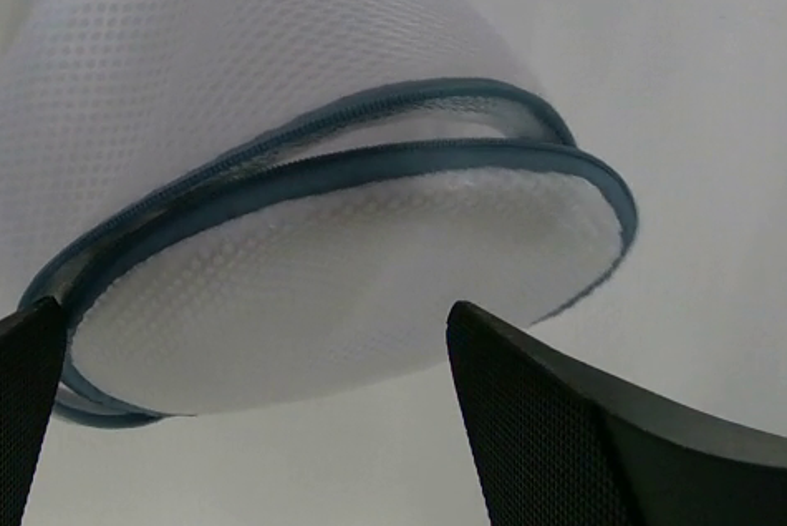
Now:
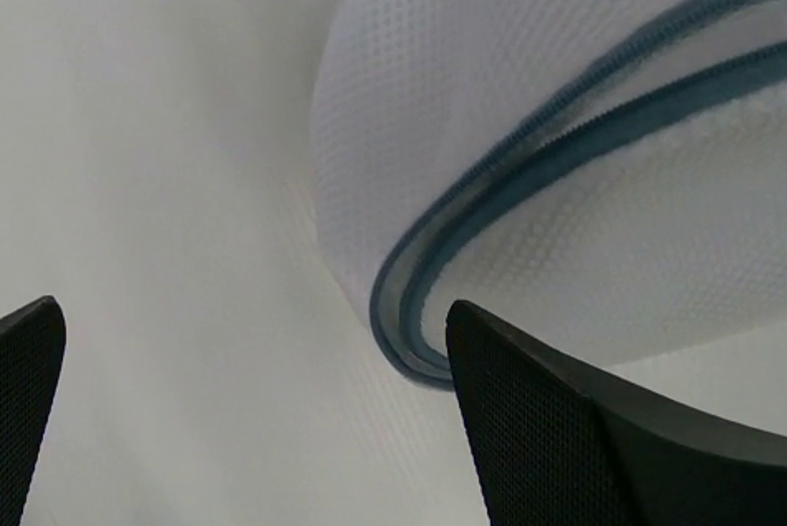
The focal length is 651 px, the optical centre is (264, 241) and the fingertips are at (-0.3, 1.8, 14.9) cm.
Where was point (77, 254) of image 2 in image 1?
out of view
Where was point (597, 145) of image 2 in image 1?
[292, 188]
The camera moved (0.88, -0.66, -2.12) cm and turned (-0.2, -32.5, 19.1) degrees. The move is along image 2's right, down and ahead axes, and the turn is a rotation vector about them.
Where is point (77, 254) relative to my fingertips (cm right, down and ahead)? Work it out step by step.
In image 1: out of view, so can't triangulate
Depth: about 34.2 cm
Right of the camera = (x - centre x) * depth / focal length = (77 - 264) * 34.2 / 651 = -9.8 cm
Down from the camera = (y - centre y) * depth / focal length = (254 - 241) * 34.2 / 651 = 0.7 cm
From the fingertips = (right, down, depth) - fingertips = (-9.8, 0.7, 34.2) - (-0.3, 1.8, 14.9) = (-9.5, -1.1, 19.3) cm
Is that point where the fingertips would close? no
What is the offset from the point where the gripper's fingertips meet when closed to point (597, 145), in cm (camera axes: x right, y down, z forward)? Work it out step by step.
In image 1: (292, 188)
Lens distortion: small
Without the rotation = (292, 188) rotated by (0.2, 32.5, -19.1) degrees = (684, 96)
Parallax in x = 684 - 597 = 87 px
Pixels from centre = 684 - 264 = 420 px
Depth = (focal length * move right - pixels from centre * move ahead) / parallax = (651 * 0.88 - 420 * (-2.12)) / 87 = (572.88 - (-890.4)) / 87 = 1463.28 / 87 = 16.8 cm
Right of the camera = (x - centre x) * depth / focal length = (597 - 264) * 16.8 / 651 = 8.6 cm
Down from the camera = (y - centre y) * depth / focal length = (145 - 241) * 16.8 / 651 = -2.5 cm
From the fingertips = (right, down, depth) - fingertips = (8.6, -2.5, 16.8) - (-0.3, 1.8, 14.9) = (8.9, -4.3, 1.9) cm
Is that point where the fingertips would close? no
